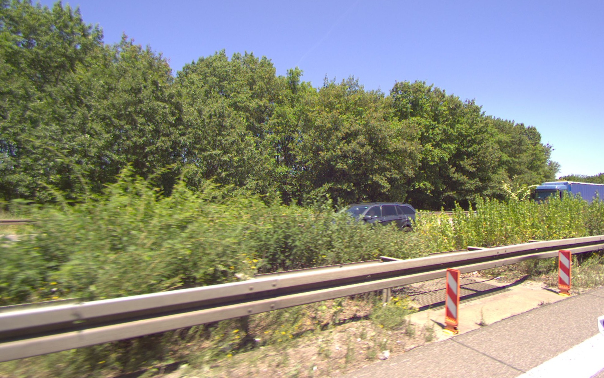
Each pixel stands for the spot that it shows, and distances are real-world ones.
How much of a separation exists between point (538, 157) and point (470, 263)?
87854 mm

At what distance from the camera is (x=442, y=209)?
745cm

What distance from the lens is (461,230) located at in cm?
717

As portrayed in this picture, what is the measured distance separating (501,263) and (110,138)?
23.4 meters

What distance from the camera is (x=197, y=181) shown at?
2693 centimetres

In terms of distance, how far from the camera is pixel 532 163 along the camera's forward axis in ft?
245

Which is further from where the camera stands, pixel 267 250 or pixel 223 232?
pixel 267 250

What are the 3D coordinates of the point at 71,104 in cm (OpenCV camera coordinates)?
(-1637, -575, 2280)

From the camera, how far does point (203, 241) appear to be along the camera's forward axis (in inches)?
119

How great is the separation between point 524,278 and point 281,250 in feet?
14.9

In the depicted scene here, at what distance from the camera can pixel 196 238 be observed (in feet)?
8.85

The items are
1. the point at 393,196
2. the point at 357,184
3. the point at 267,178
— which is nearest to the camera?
the point at 267,178

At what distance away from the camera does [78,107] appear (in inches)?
861

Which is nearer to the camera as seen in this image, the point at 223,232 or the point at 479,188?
the point at 223,232

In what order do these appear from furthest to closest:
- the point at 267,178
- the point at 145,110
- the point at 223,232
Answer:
1. the point at 267,178
2. the point at 145,110
3. the point at 223,232

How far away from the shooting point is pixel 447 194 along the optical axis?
5703 cm

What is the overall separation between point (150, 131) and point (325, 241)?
21.6m

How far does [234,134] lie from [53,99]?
1302 cm

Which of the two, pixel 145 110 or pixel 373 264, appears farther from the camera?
pixel 145 110

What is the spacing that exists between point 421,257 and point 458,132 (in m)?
57.8

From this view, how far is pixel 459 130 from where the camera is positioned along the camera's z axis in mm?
56247

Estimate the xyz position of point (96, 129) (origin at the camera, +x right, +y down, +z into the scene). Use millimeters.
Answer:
(-13547, -3759, 21085)

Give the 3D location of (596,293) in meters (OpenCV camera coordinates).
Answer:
(4.51, 1.54, 4.79)
